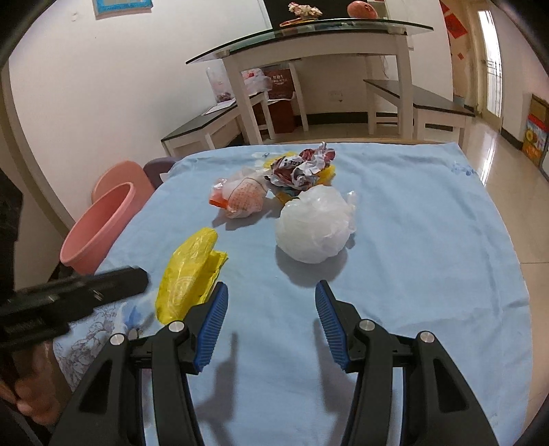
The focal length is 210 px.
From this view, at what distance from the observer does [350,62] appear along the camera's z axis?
3.986 feet

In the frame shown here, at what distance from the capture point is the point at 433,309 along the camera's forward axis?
0.112 meters

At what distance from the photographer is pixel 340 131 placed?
152.3 centimetres

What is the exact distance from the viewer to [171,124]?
3.361ft

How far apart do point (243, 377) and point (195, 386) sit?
0.128 ft

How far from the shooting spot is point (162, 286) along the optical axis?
0.486 ft

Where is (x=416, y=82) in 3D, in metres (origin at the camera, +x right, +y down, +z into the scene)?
(1.203, -1.268, 1.117)

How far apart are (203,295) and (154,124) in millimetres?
1148

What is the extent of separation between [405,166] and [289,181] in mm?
164

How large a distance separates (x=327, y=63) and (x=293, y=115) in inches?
23.03

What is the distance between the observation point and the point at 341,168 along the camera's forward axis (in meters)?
0.257

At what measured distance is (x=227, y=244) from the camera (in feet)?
0.704

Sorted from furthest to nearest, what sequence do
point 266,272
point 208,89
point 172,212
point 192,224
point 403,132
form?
1. point 208,89
2. point 403,132
3. point 172,212
4. point 192,224
5. point 266,272

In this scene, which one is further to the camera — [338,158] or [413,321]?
[338,158]

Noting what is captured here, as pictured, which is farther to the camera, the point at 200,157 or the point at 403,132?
the point at 403,132

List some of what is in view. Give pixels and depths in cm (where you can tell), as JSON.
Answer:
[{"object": "white glass-topped console", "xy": [309, 41]}, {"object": "yellow bag", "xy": [190, 271], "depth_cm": 15.8}, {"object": "white bag", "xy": [314, 226], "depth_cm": 14.7}]

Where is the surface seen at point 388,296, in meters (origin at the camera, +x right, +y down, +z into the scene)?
(0.084, 0.046, 0.132)

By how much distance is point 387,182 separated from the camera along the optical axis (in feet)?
0.715
